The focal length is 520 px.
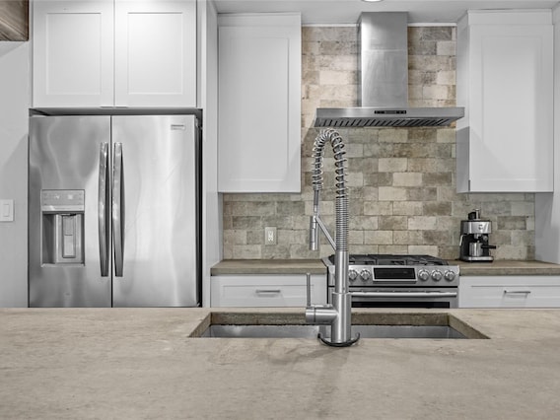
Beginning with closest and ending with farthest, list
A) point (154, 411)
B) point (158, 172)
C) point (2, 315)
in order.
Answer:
point (154, 411) < point (2, 315) < point (158, 172)

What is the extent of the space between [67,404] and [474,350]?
0.88 m

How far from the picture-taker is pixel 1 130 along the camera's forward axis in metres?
3.14

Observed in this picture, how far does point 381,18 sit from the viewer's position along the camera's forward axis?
357 centimetres

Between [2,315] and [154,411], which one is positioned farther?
[2,315]

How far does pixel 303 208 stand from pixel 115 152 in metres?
1.44

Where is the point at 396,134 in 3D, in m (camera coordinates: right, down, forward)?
(0.86, -0.56, 3.82)

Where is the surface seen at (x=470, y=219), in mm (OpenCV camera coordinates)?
(1311, 64, 3557)

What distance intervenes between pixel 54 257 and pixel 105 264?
33 centimetres

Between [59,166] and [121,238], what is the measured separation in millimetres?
557

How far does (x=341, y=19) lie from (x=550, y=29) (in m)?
1.41

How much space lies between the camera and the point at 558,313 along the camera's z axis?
5.44 feet

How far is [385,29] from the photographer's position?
357cm

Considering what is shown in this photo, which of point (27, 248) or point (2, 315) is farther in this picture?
point (27, 248)

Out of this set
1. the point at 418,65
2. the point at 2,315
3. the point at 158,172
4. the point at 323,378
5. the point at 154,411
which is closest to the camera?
the point at 154,411

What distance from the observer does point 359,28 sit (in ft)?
12.1

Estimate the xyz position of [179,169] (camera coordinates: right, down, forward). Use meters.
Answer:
(-0.59, -0.24, 3.05)

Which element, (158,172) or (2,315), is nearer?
(2,315)

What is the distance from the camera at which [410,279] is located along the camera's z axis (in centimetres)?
314

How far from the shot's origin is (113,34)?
10.3 ft

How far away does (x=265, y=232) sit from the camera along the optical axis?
3.85 metres

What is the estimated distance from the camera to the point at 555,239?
11.4ft

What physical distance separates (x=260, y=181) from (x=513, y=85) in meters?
1.82
